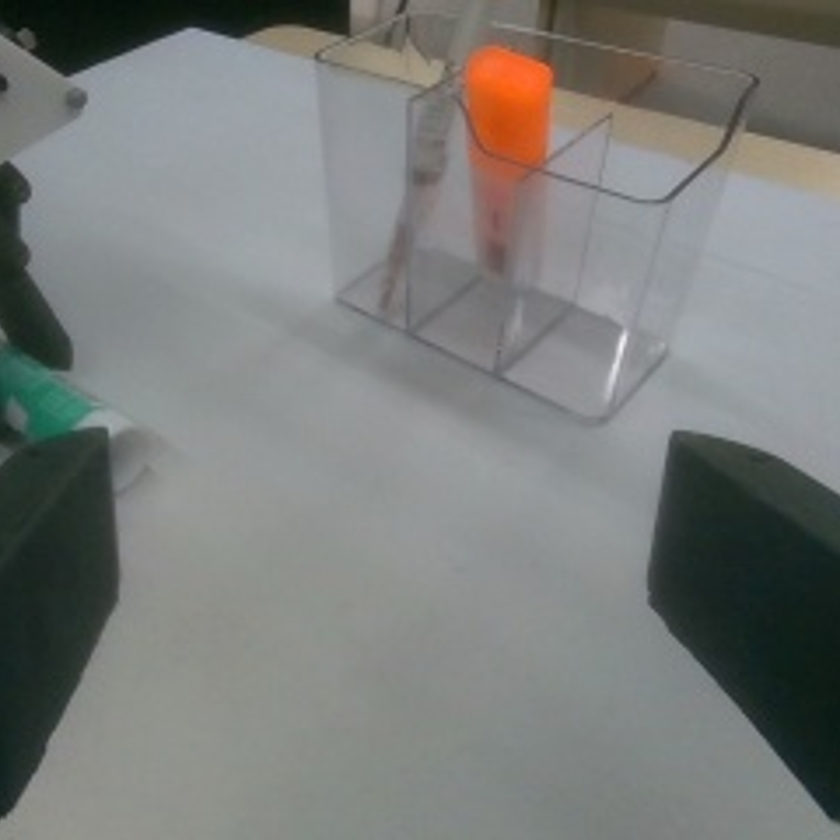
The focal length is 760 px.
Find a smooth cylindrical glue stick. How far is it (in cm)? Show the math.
Pixel: (43, 407)
Edge pixels: (26, 432), (62, 377)
Apparent size = √((62 - 26)² + (432 - 377)²) = 66 px
True size ≈ 2.3 cm
Distance = focal length · true size / apparent size = 760 · 2.3 / 66 = 26.5 cm
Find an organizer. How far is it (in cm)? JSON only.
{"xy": [554, 316], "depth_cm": 24.9}
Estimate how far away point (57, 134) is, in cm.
47.0
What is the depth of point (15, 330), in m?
0.285
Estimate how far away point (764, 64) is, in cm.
211.1
